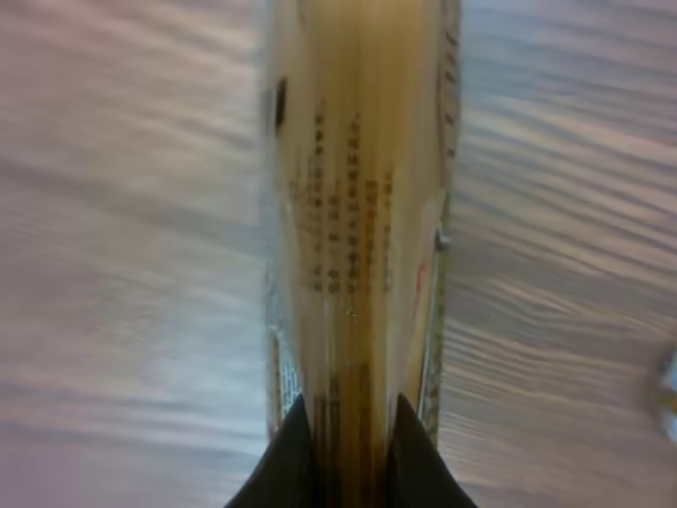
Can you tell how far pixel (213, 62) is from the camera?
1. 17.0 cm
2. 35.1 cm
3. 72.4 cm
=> 1
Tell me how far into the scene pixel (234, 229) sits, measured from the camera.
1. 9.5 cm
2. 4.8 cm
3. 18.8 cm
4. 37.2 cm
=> 3
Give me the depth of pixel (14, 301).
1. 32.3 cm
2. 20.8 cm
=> 2
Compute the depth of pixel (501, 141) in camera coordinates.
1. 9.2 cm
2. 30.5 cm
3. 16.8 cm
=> 3
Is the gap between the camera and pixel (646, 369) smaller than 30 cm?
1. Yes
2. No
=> 1
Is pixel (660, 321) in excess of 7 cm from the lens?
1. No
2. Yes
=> 2
